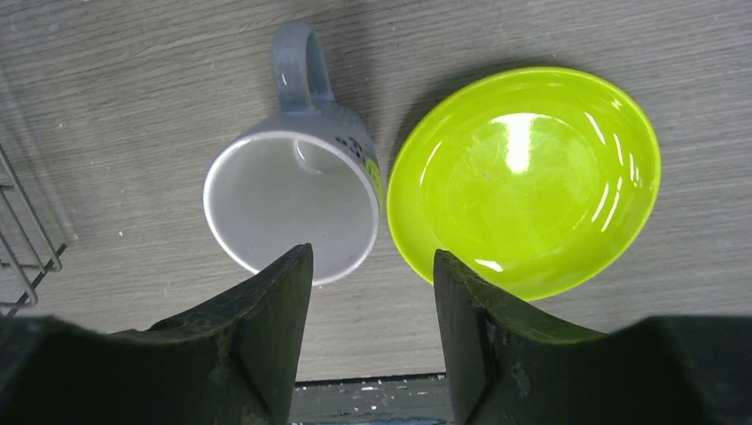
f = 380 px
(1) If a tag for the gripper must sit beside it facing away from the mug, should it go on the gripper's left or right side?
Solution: right
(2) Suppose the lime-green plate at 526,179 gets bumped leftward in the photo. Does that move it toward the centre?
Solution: yes
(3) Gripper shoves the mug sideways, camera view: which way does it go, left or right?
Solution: left
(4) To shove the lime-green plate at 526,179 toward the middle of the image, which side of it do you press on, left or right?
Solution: right
